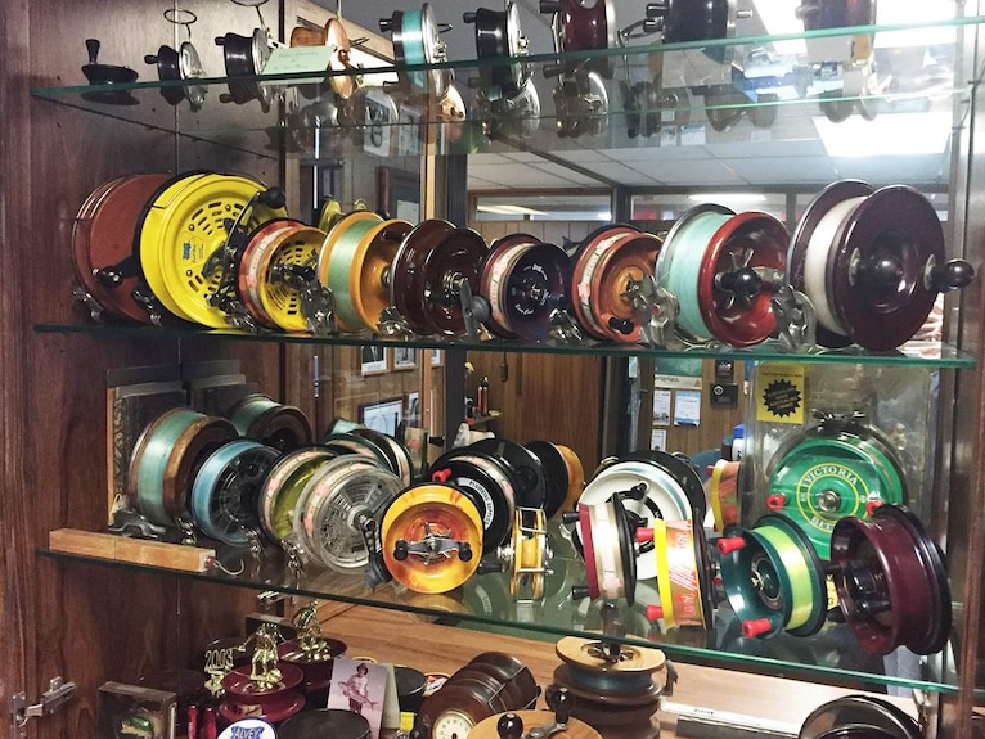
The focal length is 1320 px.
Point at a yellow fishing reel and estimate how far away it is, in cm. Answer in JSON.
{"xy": [198, 239], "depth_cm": 143.9}
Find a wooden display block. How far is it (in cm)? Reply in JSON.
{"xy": [131, 550], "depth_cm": 140.8}
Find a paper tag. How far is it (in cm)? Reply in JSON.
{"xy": [298, 62], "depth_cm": 138.6}
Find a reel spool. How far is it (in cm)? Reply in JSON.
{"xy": [871, 264], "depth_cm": 115.4}
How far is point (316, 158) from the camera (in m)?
1.703
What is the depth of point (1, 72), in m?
1.373
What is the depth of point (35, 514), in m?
1.424
